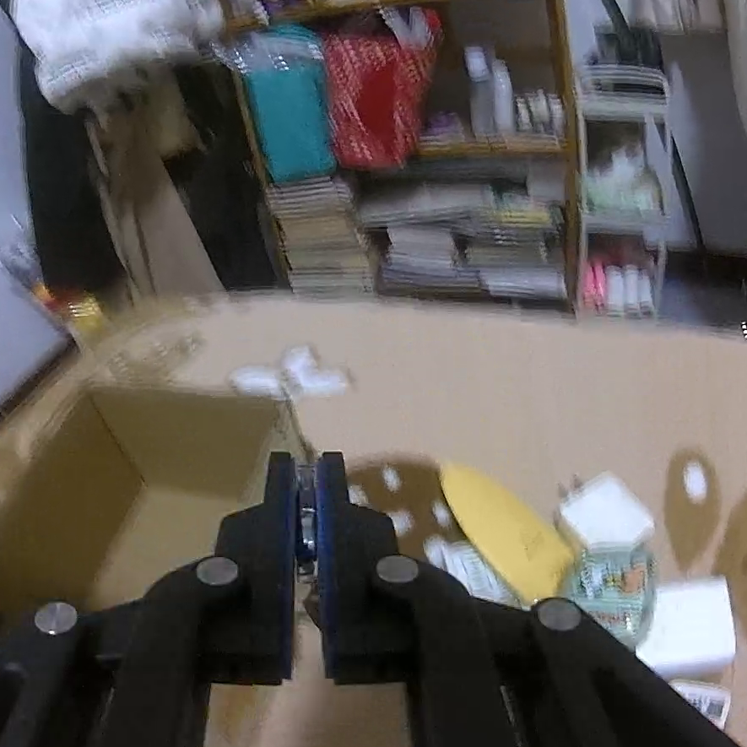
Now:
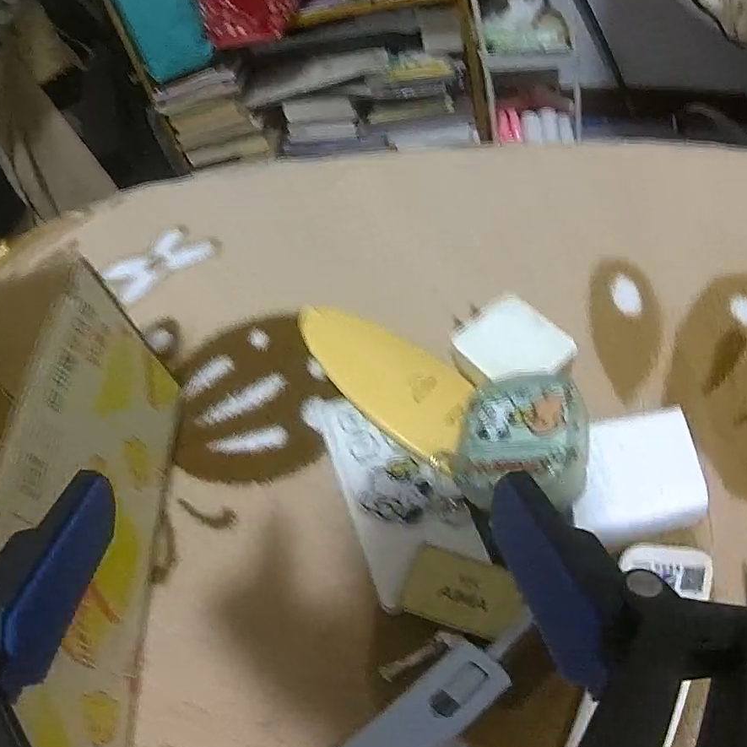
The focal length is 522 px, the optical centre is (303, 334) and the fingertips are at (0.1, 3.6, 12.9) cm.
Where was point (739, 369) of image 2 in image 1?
out of view
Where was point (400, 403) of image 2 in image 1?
[516, 556]
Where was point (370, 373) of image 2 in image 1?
[494, 527]
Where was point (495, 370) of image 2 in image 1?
[591, 538]
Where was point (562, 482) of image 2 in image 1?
[635, 631]
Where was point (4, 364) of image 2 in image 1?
[152, 456]
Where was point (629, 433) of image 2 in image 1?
[684, 596]
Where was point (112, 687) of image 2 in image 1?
out of view
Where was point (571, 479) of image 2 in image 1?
[641, 630]
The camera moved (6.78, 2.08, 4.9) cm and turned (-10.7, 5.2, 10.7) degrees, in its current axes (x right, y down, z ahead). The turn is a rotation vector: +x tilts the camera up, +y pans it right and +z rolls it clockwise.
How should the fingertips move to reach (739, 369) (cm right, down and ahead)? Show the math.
Match in image 1: out of view, so can't triangulate
Depth by eye: about 20.3 cm
Right of the camera: about 23.0 cm
Down from the camera: about 1.8 cm
Offset = (right, down, depth) - fingertips = (23.0, 1.8, 20.3) - (0.1, 3.6, 12.9) = (22.9, -1.8, 7.4) cm
Between the fingers? no
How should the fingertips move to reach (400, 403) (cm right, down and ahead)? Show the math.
Match in image 1: (516, 556)
Lens distortion: too large to triangulate
Depth by eye: about 24.0 cm
Right of the camera = (x - centre x) * depth / focal length = (400 - 303) * 24.0 / 522 = 4.5 cm
Down from the camera = (y - centre y) * depth / focal length = (403 - 334) * 24.0 / 522 = 3.2 cm
Offset = (right, down, depth) - fingertips = (4.5, 3.2, 24.0) - (0.1, 3.6, 12.9) = (4.4, -0.4, 11.1) cm
Between the fingers? no
